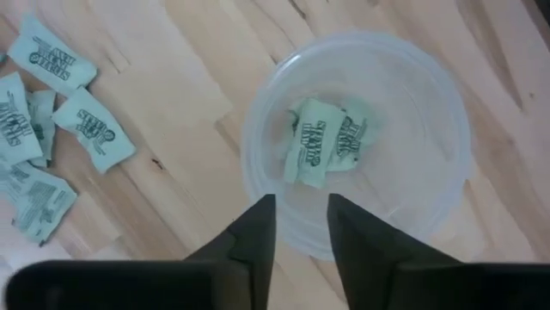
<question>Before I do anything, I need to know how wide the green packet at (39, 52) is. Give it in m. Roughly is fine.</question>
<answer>0.03m</answer>
